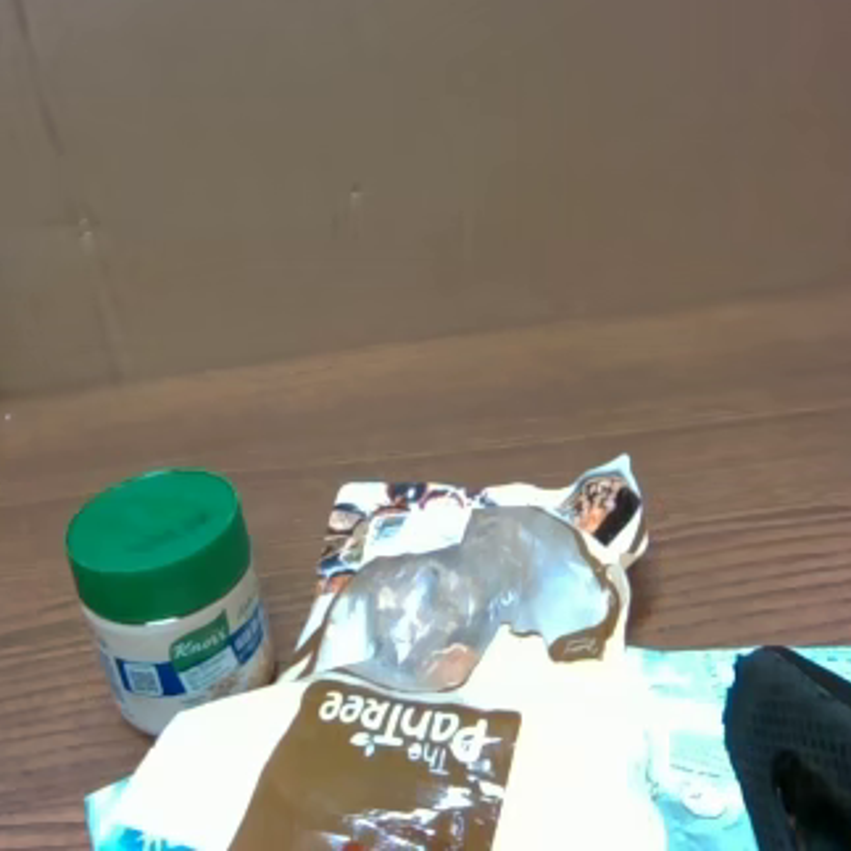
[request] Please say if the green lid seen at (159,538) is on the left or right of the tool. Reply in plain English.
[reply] Left, no doubt.
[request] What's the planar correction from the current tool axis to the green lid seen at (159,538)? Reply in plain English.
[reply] Go 5.9 cm to the left and 10.7 cm down.
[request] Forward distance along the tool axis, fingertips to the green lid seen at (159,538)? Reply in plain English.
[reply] The green lid seen at (159,538): 17.8 cm.
